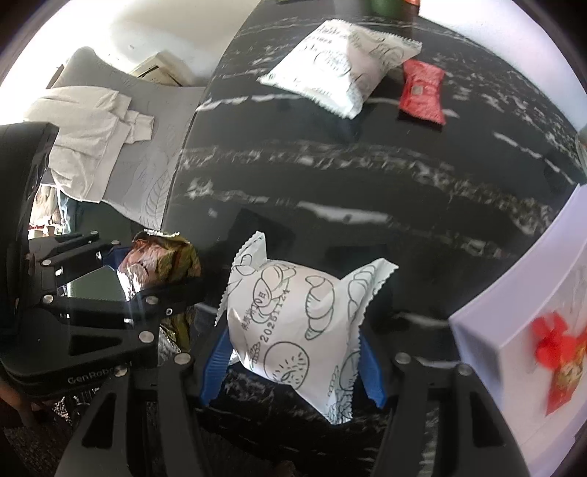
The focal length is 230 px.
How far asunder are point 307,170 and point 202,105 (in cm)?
14.3

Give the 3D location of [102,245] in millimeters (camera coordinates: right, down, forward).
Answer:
(-136, -5, 119)

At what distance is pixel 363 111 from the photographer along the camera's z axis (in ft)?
0.446

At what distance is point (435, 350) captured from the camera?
11.6 cm

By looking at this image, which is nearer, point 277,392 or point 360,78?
point 360,78

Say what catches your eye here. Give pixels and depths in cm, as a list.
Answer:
- white plastic bread-print packet [297,323]: 8.6 cm
- black marbled desk [367,176]: 13.5 cm

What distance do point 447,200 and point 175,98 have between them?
755 mm

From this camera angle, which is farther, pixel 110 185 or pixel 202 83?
pixel 202 83

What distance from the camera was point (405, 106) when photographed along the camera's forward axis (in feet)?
0.402

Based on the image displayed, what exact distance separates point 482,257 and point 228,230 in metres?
0.180

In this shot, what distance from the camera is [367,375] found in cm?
7.7

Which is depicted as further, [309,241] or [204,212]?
[204,212]

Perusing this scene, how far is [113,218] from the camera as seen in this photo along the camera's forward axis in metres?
0.642

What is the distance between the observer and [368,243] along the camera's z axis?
13.3 cm

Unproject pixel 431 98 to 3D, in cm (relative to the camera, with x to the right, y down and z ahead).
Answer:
(10.4, -11.6, 11.5)

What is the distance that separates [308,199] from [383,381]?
11.5 centimetres

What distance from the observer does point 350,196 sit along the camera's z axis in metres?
0.137

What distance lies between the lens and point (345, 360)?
0.083m
